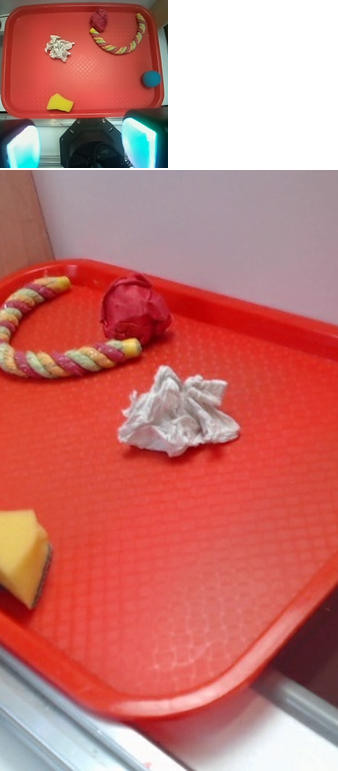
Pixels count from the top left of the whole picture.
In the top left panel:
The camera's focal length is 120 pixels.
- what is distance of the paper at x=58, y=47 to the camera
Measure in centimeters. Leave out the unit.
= 28.3
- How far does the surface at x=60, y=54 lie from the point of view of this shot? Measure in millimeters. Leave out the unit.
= 282
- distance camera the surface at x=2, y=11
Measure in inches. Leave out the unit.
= 11.7
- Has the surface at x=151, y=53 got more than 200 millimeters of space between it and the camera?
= Yes.
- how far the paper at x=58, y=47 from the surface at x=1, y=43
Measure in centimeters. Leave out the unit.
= 16.3
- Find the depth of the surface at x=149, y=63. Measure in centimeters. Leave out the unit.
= 30.9
